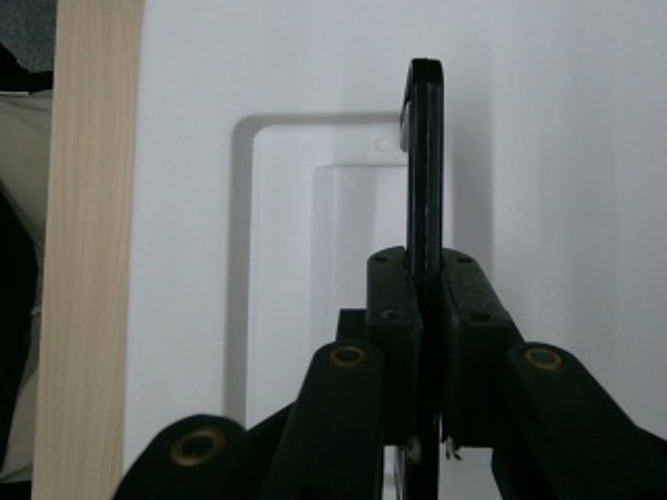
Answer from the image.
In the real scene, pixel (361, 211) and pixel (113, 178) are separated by 26.1 centimetres, point to point.
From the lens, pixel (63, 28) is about 35.1 centimetres away.
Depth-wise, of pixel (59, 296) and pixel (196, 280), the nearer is pixel (196, 280).
